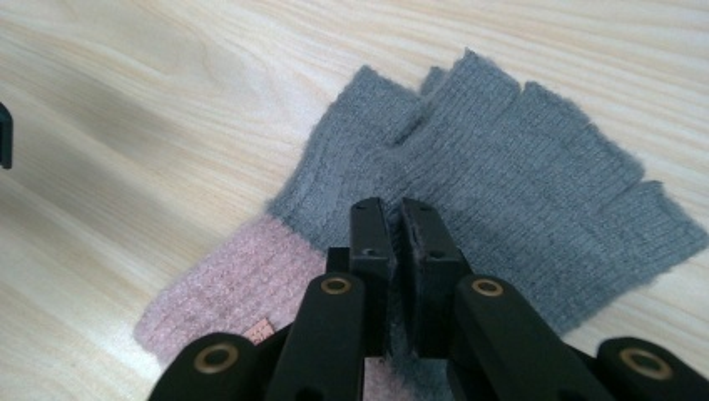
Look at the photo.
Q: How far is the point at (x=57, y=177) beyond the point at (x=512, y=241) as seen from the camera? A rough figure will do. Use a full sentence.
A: The range offset of the point at (x=57, y=177) beyond the point at (x=512, y=241) is 80 mm.
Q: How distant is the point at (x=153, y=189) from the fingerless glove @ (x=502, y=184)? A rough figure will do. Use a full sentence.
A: The real-world distance between the fingerless glove @ (x=502, y=184) and the point at (x=153, y=189) is approximately 155 mm.
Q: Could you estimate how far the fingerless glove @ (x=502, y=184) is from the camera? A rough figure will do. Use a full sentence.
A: Relative to the camera, the fingerless glove @ (x=502, y=184) sits at a depth of 104 mm.
